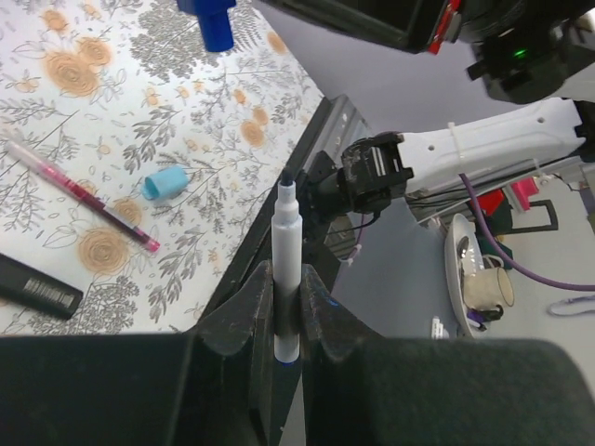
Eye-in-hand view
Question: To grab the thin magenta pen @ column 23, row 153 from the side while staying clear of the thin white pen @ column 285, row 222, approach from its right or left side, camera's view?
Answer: left

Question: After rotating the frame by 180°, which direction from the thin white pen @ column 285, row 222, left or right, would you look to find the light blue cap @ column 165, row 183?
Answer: right

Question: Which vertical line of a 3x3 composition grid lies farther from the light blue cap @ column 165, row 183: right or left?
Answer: right

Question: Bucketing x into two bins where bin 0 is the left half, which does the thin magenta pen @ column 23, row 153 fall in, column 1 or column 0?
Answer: column 0

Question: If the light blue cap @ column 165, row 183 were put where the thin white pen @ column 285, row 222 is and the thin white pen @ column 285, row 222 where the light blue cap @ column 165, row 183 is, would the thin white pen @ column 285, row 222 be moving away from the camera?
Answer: yes

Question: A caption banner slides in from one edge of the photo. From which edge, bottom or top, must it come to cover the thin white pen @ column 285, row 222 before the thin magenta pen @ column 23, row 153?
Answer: bottom

